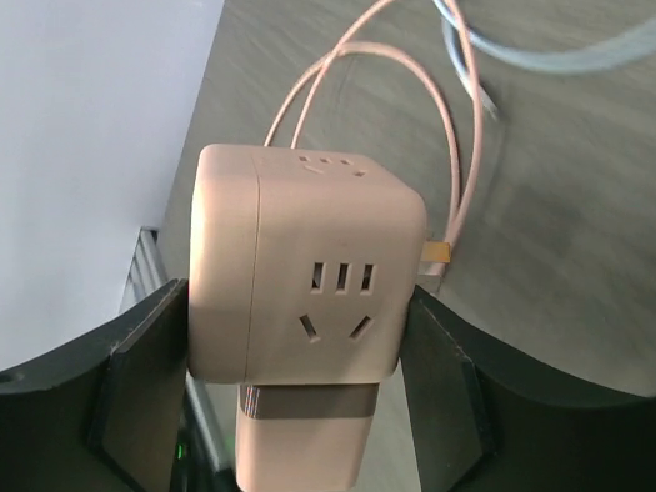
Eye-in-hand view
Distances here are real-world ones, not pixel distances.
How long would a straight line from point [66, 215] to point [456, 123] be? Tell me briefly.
Roughly 48.8 cm.

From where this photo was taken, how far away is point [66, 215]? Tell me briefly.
Approximately 54.2 cm.

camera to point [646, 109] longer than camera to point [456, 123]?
No.

